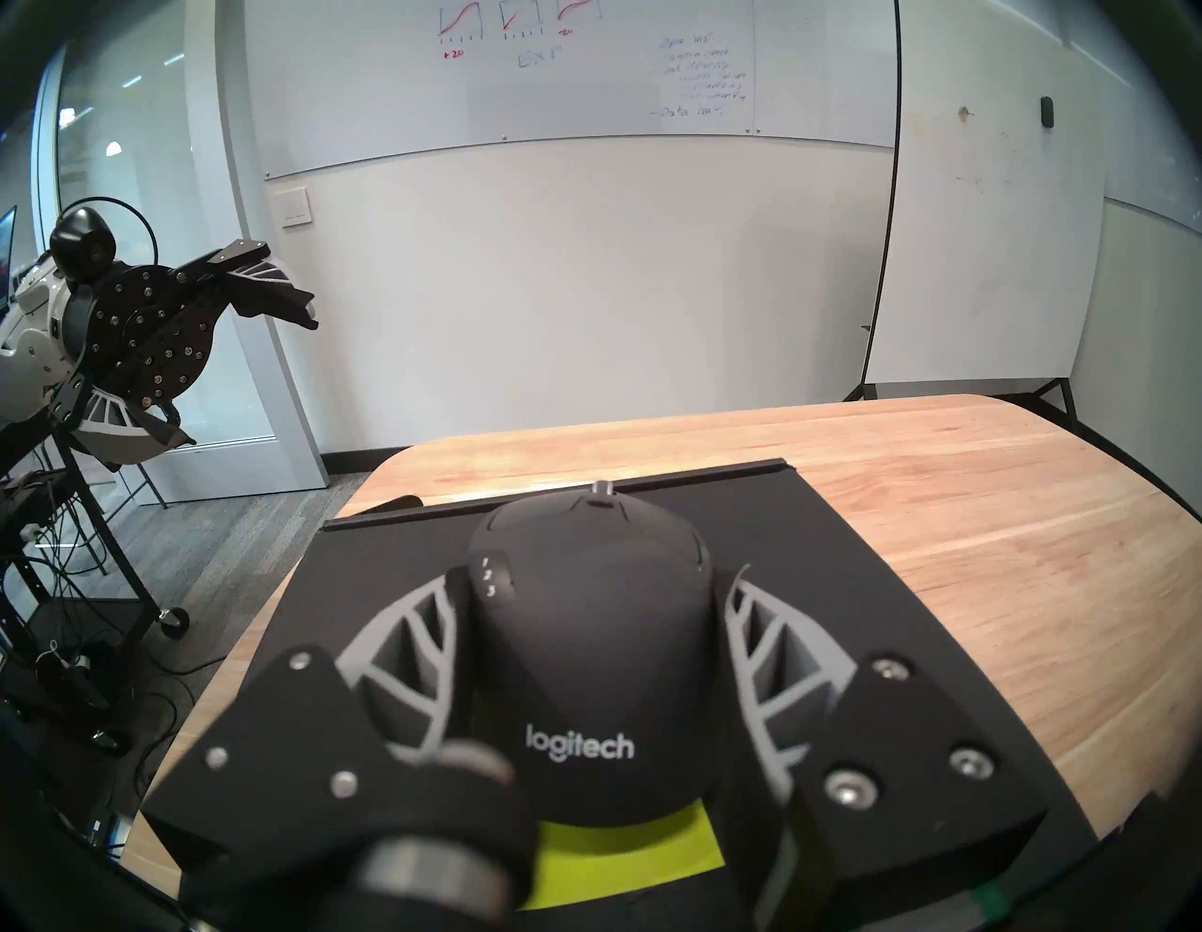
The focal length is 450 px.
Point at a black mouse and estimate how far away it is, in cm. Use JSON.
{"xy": [590, 584], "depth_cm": 9.4}
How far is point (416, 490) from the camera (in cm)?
49.5
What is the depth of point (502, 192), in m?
1.529
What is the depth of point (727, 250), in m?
1.679
